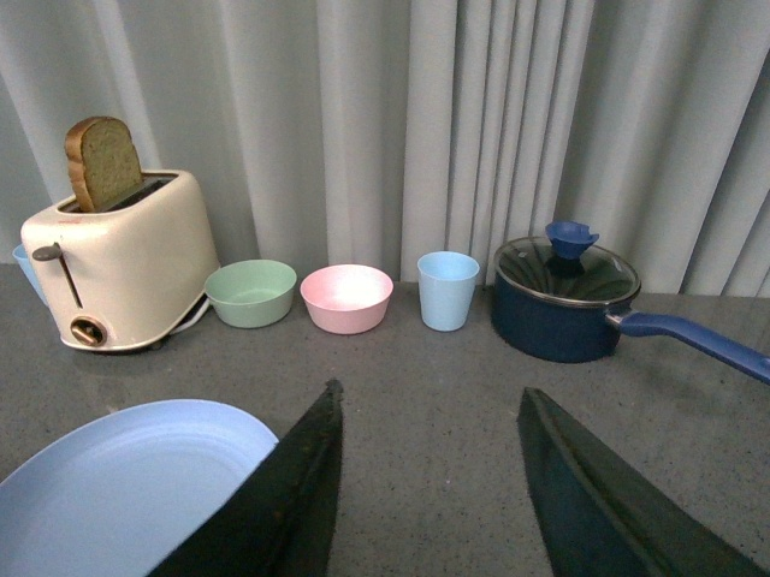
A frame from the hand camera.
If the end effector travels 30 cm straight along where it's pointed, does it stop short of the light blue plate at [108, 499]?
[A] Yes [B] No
B

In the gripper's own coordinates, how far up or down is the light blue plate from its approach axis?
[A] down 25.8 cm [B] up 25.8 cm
A

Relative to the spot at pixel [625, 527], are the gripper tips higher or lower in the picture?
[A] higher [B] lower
A

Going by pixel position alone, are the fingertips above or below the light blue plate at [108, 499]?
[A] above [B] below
A

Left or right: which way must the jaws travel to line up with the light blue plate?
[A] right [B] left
B

